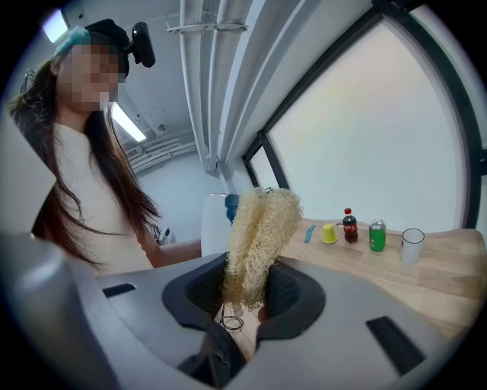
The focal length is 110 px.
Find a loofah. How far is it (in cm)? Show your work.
Position in the image: (266, 221)
Endpoints: (229, 238), (279, 252)
Apparent span = √((279 - 229)² + (252 - 238)²) = 52 px
Physical span ≈ 4.2 cm
Depth = focal length × physical span / apparent span = 110 × 4.2 / 52 = 8.9 cm
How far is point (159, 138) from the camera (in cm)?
224.8
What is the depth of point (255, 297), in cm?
8.0
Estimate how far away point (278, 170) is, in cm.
139.3
